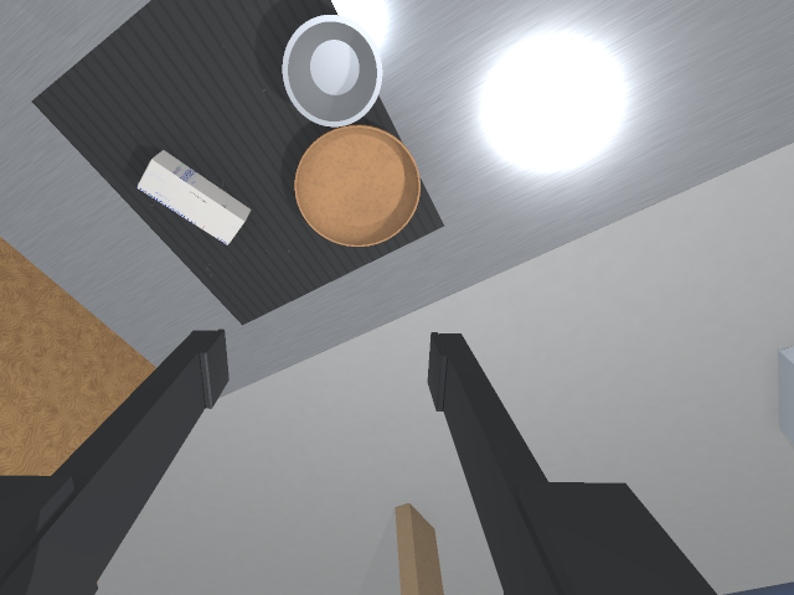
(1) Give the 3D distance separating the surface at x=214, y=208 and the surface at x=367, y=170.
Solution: 163 millimetres
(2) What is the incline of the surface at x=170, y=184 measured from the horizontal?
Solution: 0 deg
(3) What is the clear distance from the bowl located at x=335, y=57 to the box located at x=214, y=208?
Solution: 128 millimetres
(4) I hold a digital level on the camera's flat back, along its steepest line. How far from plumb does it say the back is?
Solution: 54 deg
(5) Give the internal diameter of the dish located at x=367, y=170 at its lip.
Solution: 123 millimetres
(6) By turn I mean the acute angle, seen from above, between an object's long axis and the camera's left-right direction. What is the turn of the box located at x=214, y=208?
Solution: 42 deg
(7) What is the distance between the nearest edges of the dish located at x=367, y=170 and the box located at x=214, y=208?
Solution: 58 millimetres
